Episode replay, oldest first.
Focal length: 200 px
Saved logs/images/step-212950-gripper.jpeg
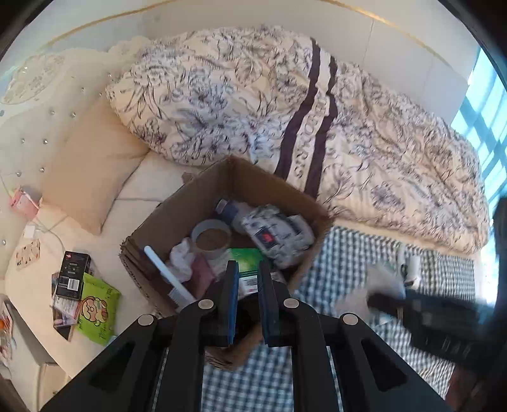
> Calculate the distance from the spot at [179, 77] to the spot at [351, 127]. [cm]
49.9 cm
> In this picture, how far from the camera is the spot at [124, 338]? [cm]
4.9 cm
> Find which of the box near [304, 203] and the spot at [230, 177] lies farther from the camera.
The spot at [230, 177]
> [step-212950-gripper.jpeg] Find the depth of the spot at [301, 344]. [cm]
5.2 cm
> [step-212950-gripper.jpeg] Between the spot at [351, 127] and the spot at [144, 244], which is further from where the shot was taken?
The spot at [351, 127]
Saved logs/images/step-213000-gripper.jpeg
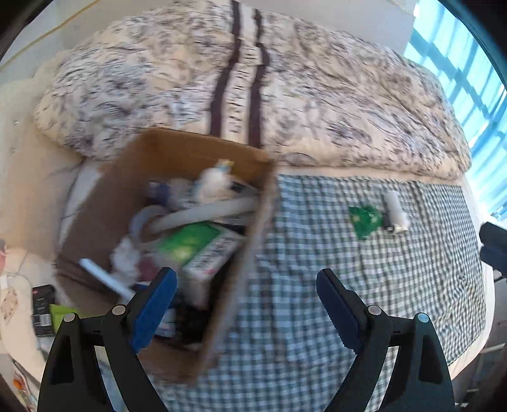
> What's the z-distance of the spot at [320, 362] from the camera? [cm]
22.7 cm
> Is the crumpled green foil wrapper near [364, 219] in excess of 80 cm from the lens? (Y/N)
N
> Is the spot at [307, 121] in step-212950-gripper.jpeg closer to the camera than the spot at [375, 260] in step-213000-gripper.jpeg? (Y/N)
N
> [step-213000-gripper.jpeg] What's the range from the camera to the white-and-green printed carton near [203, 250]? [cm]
21.8 cm
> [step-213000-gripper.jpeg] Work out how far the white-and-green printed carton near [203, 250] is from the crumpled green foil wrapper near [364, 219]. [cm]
31.0 cm
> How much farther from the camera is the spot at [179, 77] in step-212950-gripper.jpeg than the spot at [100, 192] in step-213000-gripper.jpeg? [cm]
15.7 cm
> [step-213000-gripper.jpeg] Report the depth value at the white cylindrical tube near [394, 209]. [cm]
35.6 cm
